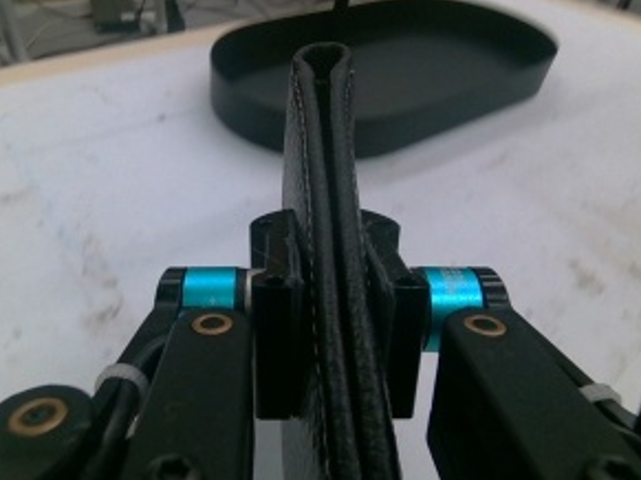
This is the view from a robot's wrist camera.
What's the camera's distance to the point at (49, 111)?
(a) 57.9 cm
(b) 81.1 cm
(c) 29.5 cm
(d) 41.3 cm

(c) 29.5 cm

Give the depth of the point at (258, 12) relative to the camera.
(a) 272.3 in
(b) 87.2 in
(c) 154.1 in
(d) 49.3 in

(b) 87.2 in

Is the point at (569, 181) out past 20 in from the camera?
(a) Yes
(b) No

(b) No

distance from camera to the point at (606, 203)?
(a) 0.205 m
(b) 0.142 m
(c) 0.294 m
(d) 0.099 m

(c) 0.294 m

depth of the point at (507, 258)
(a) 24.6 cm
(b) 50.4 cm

(a) 24.6 cm

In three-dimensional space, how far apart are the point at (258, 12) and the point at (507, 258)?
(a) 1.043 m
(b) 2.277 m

(b) 2.277 m

